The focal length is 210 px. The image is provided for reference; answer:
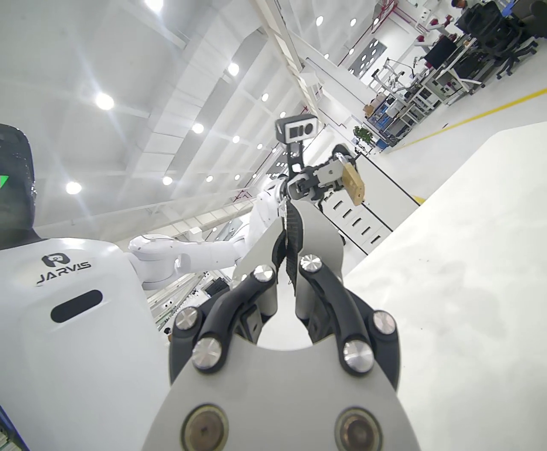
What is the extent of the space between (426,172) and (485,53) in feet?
9.60

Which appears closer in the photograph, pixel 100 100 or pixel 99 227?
pixel 100 100

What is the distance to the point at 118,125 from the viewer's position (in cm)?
309.7

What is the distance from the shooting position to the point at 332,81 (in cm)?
509.2

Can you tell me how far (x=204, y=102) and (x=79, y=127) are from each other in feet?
6.87

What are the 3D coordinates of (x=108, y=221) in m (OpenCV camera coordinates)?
(-3.666, 0.101, 4.138)

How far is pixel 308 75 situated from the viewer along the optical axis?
203.21 inches

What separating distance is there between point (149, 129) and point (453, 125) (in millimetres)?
5283

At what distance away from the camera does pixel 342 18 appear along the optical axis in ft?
16.18

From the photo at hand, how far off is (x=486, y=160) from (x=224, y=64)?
4.38 metres

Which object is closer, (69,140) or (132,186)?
(69,140)

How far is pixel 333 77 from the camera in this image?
16.563 feet

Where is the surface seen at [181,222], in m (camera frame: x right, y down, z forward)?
(-3.052, 0.175, 6.303)

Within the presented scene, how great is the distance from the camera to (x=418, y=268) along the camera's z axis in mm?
393

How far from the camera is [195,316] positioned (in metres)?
0.07

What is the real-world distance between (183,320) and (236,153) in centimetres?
624.5

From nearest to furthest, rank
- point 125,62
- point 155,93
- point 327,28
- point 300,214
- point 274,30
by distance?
point 300,214
point 125,62
point 155,93
point 274,30
point 327,28

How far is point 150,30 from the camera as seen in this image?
2.52m

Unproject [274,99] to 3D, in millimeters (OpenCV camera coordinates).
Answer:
(-139, -3275, 5603)

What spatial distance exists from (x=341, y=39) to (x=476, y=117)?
4.70 metres

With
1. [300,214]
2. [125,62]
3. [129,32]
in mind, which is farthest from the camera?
[125,62]

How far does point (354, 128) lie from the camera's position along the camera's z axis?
20.263ft

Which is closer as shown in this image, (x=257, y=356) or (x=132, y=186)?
(x=257, y=356)
